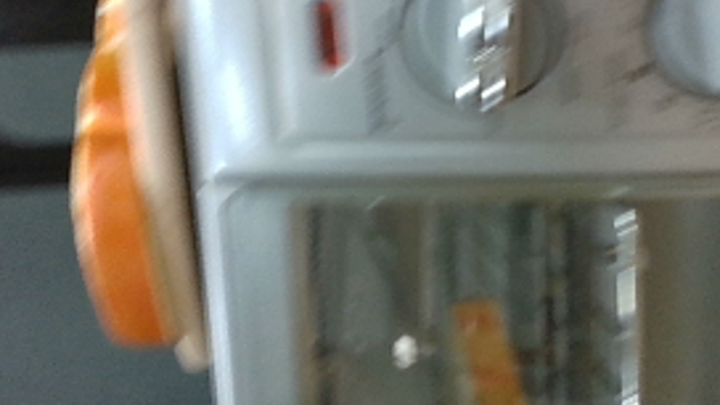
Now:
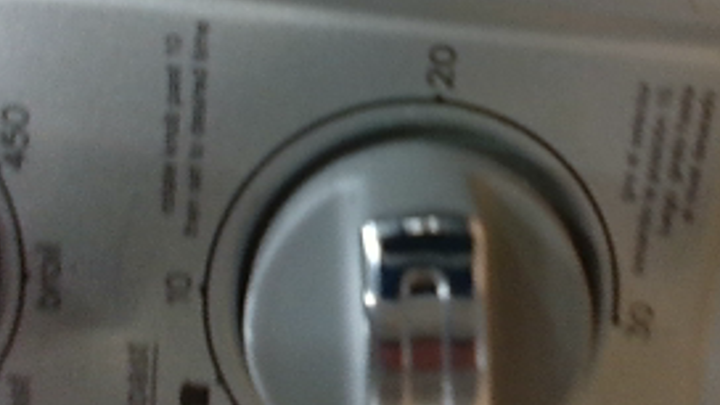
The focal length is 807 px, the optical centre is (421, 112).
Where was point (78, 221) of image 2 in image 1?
[589, 5]
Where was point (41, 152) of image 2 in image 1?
out of view
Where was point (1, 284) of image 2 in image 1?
[560, 36]
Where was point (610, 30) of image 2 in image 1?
out of view
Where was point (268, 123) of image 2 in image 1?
out of view
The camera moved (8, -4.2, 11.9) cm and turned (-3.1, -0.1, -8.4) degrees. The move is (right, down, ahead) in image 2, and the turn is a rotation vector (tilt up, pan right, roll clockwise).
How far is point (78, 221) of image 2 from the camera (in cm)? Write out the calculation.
Match in image 1: (589, 5)
Lens distortion: small
With the camera's turn undone = (589, 5) rotated by (3.1, 0.1, 8.4) degrees = (609, -14)
Shift in x = 609 − 78 = 531 px
Pixels from centre = 609 − 421 = 188 px
Depth = (focal length × move right − pixels from centre × move ahead) / shift = (807 × 8 − 188 × 11.9) / 531 = (6456 − 2237.2) / 531 = 4218.8 / 531 = 7.9 cm
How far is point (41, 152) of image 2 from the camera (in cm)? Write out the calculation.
Match in image 1: out of view, so can't triangulate
Depth ≈ 7.9 cm
